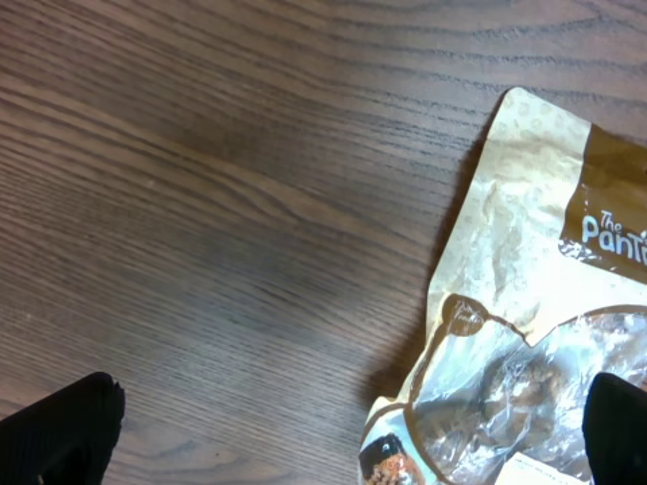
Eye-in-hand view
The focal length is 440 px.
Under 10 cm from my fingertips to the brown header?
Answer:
no
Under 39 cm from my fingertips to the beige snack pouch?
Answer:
yes
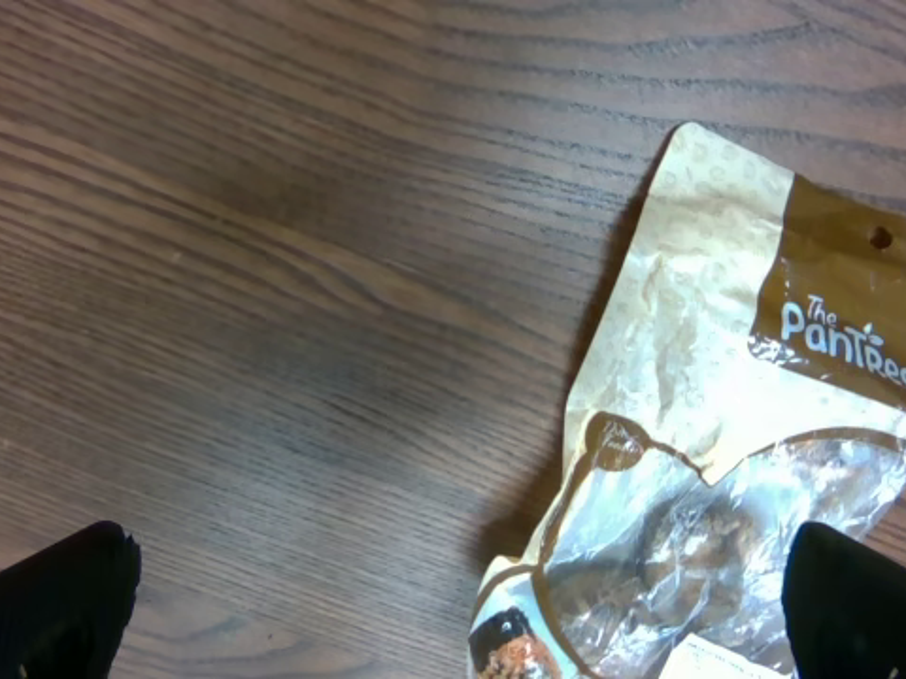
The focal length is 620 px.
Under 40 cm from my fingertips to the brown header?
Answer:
yes
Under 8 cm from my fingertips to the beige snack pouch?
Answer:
no
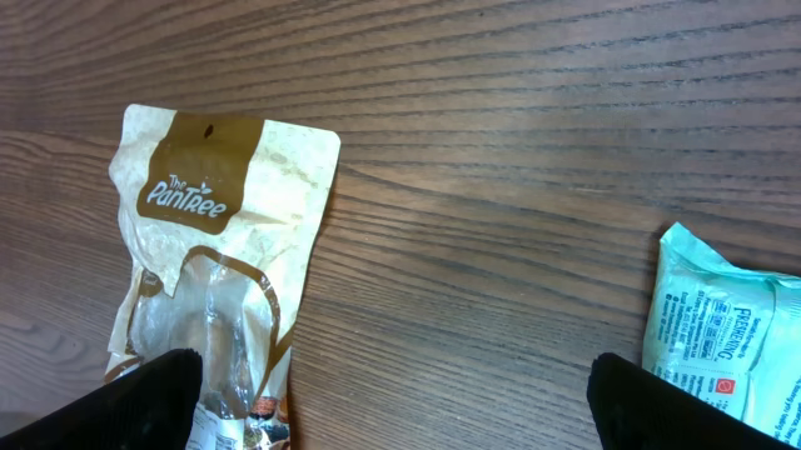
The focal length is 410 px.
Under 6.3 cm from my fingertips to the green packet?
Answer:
no
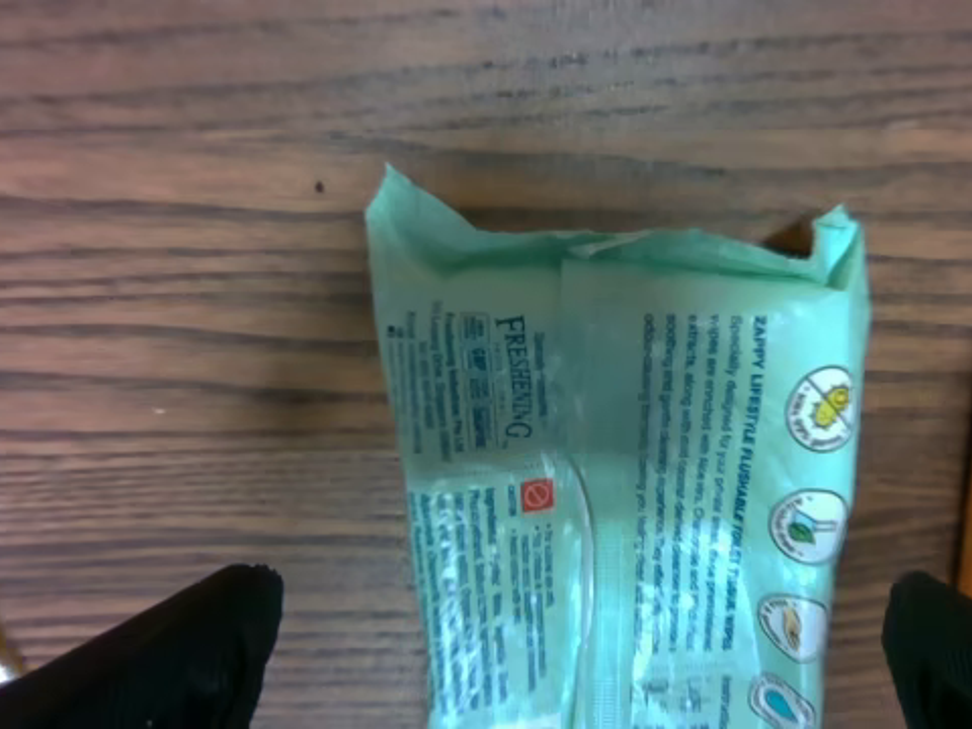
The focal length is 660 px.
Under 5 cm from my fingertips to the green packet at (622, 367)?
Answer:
yes
